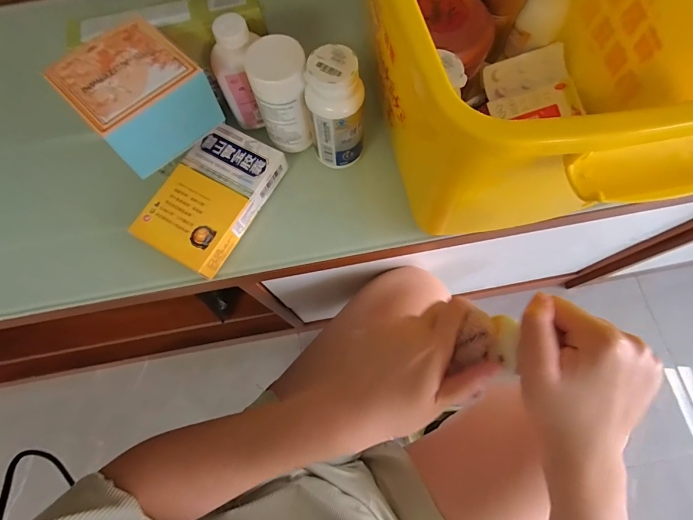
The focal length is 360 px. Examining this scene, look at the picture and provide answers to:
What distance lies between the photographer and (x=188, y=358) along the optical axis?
80.7 cm

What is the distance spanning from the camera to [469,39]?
1.025ft

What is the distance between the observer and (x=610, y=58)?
0.320 meters

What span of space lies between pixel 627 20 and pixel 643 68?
4.8cm

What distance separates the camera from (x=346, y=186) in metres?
0.408

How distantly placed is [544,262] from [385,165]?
1.301 ft

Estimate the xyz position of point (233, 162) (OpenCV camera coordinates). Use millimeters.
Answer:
(-106, -92, 335)

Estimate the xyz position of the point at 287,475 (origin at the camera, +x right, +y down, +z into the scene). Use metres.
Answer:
(-0.067, 0.244, 0.404)

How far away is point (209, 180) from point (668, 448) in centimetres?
98.1

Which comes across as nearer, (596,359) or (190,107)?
(596,359)

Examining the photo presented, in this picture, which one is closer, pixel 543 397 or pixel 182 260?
pixel 543 397

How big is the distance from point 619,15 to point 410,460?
0.525 m

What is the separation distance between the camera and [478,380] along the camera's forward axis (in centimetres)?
23.6

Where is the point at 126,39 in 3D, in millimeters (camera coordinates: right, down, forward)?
(-165, -166, 267)

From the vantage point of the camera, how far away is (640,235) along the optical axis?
0.556 metres

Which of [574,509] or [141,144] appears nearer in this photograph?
[574,509]

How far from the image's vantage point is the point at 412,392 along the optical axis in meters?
0.244

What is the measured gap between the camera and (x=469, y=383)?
0.783 feet

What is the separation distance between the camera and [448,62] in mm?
277

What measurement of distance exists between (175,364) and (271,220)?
59.8 cm

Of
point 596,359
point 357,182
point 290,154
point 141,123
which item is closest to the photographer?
point 596,359

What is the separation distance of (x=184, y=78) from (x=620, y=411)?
0.358 m

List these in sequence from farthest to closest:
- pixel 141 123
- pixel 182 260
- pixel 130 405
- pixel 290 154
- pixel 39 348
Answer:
pixel 130 405 → pixel 39 348 → pixel 290 154 → pixel 182 260 → pixel 141 123
